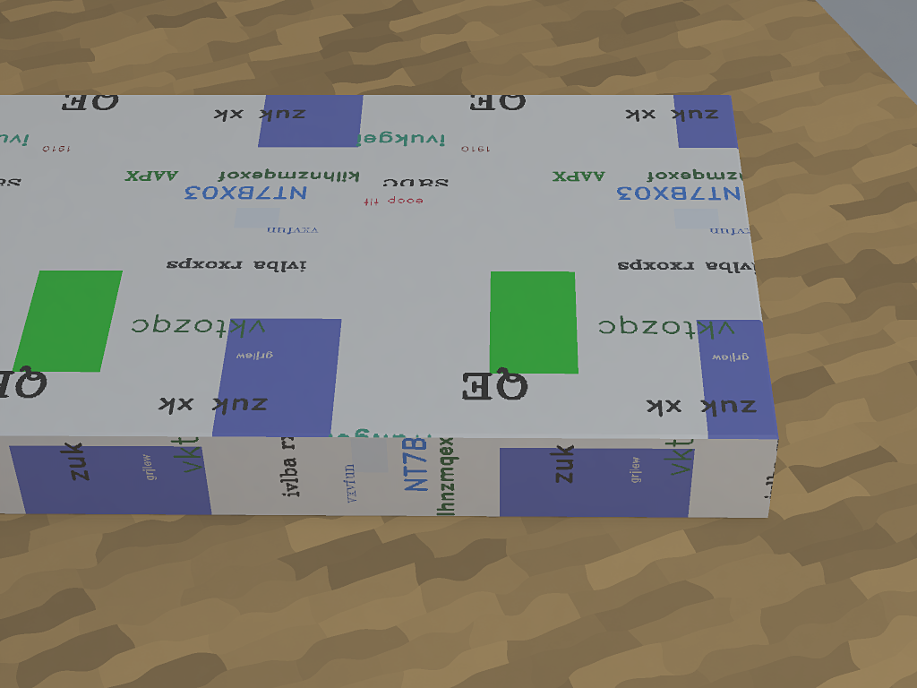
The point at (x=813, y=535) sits 0.536 m from the camera.
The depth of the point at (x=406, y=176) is 0.602 m.
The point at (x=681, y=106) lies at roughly 0.627 m from the camera.
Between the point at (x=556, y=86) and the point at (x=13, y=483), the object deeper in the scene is the point at (x=556, y=86).
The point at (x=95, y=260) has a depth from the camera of 0.575 m.
